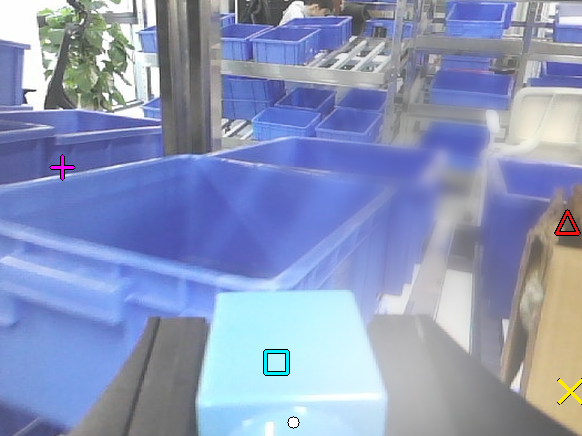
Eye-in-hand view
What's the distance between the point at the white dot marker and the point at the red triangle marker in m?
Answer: It comes to 0.489 meters.
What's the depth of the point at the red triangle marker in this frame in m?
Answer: I'd say 0.501 meters.
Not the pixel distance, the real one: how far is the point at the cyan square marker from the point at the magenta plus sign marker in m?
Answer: 1.002 meters or so.
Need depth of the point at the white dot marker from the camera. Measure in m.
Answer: Around 0.082 meters.
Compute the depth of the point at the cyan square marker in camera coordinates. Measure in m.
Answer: Approximately 0.091 meters.
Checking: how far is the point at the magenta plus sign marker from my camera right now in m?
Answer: Approximately 0.996 meters.
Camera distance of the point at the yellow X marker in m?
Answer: That's 0.376 meters.
